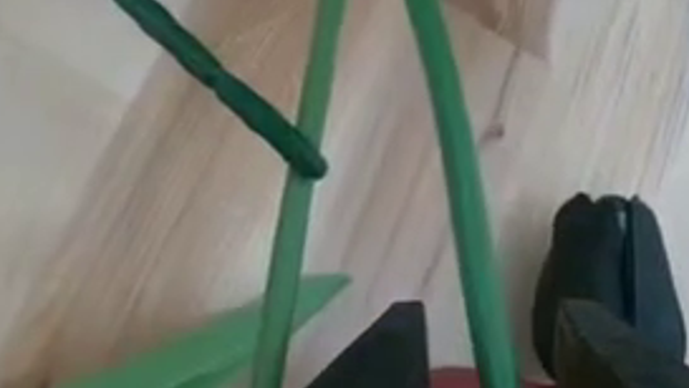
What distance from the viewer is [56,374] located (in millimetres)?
163

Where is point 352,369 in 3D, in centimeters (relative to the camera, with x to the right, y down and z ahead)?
(0.1, 1.7, 8.2)

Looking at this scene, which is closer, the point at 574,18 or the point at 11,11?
the point at 11,11

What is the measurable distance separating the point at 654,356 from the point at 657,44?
0.534ft

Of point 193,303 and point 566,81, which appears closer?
point 193,303

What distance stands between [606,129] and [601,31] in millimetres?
28

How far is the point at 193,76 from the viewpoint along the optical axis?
0.180m

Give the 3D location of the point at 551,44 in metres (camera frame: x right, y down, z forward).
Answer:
(0.055, -0.040, 0.212)

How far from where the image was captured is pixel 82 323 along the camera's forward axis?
0.166 meters

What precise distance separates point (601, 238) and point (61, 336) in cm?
11.4

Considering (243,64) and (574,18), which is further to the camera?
(574,18)

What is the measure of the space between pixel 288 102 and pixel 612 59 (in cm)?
9.3

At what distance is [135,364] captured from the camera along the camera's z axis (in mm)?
166

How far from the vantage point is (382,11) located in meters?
0.197

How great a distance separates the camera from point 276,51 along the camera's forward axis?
0.614ft

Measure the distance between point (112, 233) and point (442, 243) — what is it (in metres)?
0.074

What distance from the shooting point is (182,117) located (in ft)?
0.584

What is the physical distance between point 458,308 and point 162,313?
0.068 metres

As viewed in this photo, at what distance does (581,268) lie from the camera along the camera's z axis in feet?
0.574

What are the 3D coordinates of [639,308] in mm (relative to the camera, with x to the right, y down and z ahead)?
(64, 25, 171)

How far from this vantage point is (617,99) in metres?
0.217
